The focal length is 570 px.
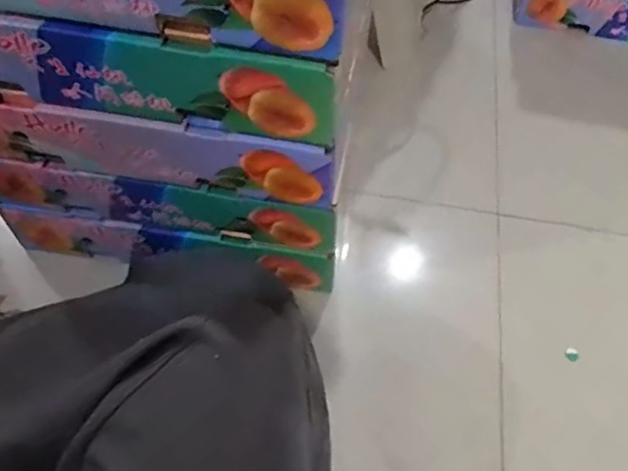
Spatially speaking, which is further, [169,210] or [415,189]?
[415,189]

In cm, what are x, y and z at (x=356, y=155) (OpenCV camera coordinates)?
(6.4, -11.9, 81.8)

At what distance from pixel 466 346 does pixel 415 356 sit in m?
0.062

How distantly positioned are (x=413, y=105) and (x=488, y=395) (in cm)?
44.6

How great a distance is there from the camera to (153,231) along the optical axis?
0.659 meters

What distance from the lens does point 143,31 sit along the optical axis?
40.7 centimetres

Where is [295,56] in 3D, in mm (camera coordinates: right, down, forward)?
(-13, -130, 397)

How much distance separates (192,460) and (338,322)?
0.290 meters

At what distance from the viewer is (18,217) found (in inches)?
26.87

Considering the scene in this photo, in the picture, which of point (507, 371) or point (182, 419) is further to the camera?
point (507, 371)

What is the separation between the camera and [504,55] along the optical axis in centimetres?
94.2

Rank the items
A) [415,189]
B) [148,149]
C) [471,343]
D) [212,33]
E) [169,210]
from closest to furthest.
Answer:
[212,33]
[148,149]
[169,210]
[471,343]
[415,189]

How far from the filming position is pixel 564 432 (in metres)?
0.647

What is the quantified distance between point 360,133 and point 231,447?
50.3cm

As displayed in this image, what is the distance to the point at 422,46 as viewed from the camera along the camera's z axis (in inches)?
38.11

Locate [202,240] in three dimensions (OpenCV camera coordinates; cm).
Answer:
(-12.5, 0.2, 65.8)

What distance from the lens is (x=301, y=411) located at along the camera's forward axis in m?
0.444

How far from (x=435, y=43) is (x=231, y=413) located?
776 mm

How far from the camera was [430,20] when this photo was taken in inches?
39.24

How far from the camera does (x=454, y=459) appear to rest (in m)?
0.626

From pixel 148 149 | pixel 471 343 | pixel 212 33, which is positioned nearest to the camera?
pixel 212 33

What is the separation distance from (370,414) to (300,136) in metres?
0.336
